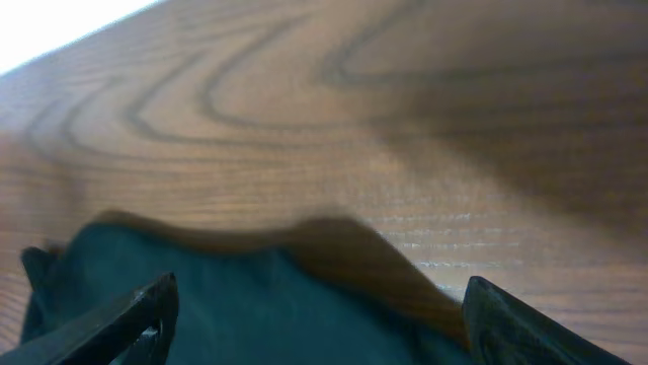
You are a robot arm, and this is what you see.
To get my fingers lined up with the dark fabric located at 264,315, which way and how far do I move sideways?
A: 33mm to the right
B: 33mm to the left
B
What's the along-axis gap between the gripper tips and the dark fabric located at 264,315?
A: 134mm
B: 69mm
C: 36mm
B
